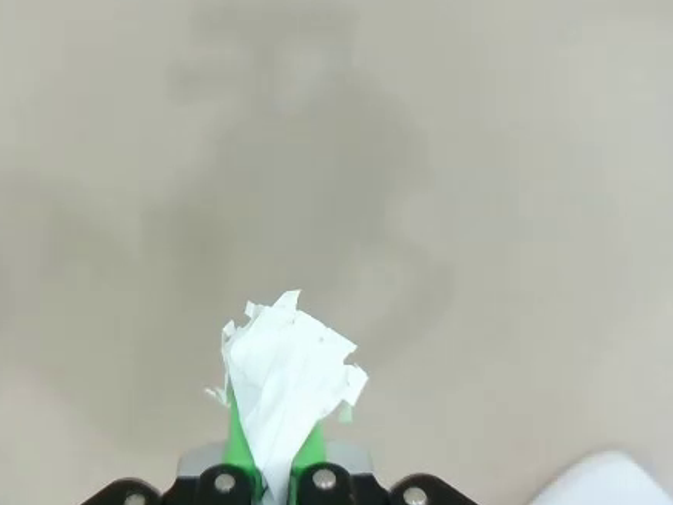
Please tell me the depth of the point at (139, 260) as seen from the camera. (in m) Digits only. 0.308
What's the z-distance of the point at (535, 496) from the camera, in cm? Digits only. 41.1
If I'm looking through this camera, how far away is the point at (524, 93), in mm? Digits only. 318
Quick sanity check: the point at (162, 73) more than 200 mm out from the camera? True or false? True
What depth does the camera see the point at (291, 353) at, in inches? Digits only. 5.3
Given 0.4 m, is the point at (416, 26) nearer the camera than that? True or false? True
